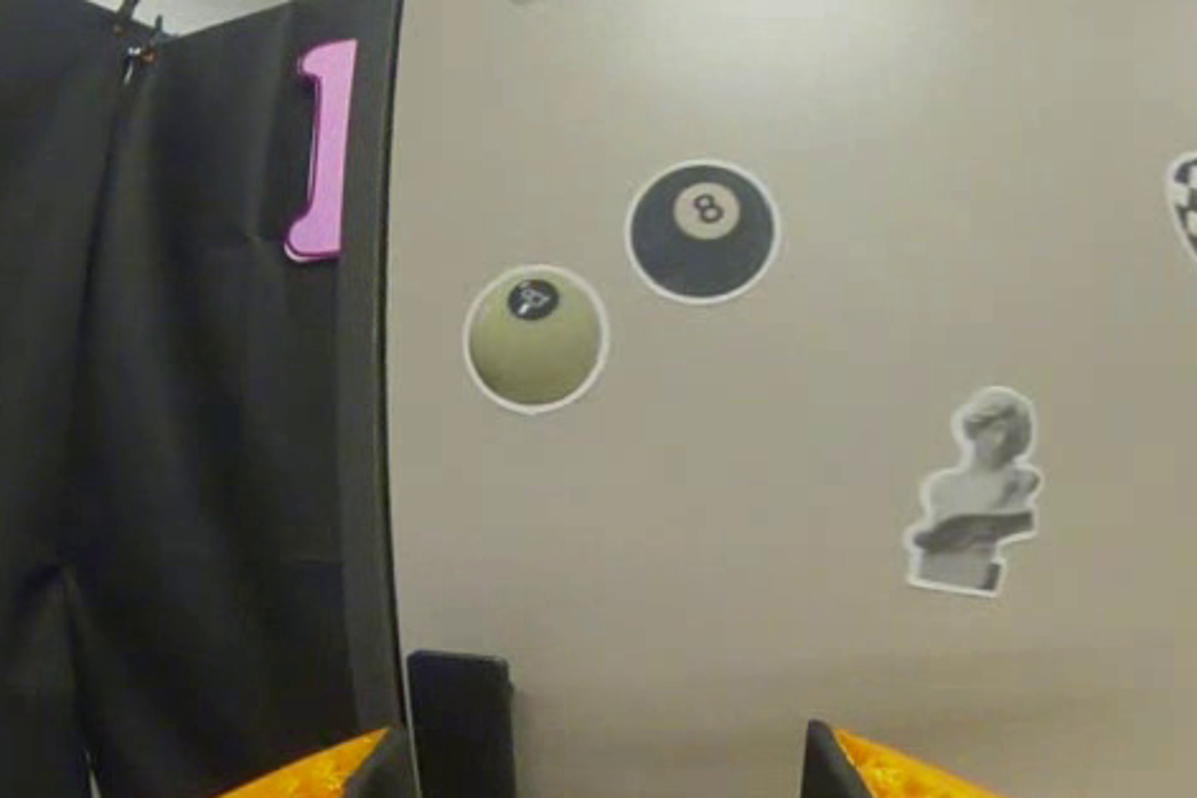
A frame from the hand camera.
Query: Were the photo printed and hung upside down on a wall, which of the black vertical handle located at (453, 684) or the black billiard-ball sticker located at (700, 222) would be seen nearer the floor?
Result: the black billiard-ball sticker
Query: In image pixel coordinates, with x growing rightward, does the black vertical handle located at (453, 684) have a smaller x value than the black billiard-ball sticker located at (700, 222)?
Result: yes
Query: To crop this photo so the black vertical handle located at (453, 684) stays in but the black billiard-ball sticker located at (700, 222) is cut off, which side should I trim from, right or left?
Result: right
